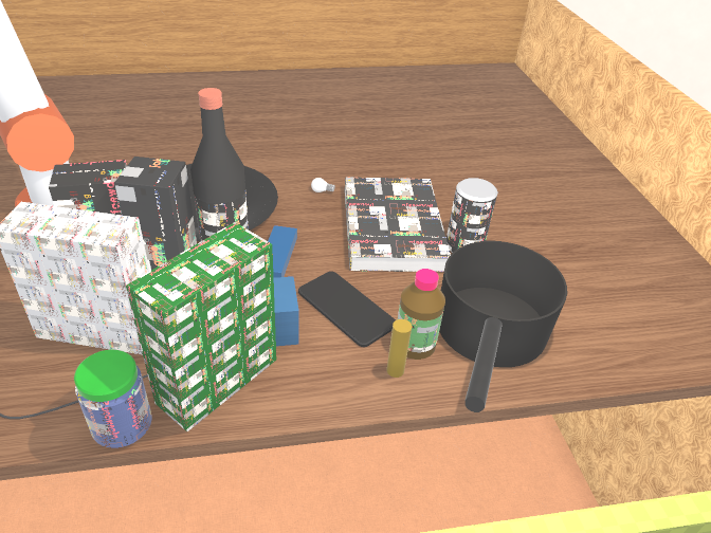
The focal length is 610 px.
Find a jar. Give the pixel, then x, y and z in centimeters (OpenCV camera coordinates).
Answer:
(112, 398), at (-26.9, 14.6, 66.8)

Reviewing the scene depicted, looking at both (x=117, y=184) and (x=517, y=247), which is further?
(x=517, y=247)

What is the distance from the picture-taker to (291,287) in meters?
0.861

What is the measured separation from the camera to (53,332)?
2.741ft

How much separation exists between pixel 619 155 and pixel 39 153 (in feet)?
3.632

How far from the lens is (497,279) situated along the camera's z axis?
3.182ft

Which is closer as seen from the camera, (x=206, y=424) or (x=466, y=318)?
(x=206, y=424)

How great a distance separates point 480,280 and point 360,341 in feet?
0.762

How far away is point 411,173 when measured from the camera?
1.242 metres

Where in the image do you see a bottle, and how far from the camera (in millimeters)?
(217, 171), 838 millimeters

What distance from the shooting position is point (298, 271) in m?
0.993

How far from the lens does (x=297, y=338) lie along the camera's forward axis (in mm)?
863

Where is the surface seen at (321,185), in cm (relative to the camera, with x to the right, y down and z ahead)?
(-6.5, -15.3, 115.3)

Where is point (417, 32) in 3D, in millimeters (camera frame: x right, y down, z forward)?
(163, -617, 1613)

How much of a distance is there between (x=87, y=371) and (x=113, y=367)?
0.094ft

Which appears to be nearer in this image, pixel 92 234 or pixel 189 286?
pixel 189 286

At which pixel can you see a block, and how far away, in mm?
(281,247), 999 mm

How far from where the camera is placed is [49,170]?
0.988 m

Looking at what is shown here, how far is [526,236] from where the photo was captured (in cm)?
110.3

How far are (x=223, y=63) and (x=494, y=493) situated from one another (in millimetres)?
1269
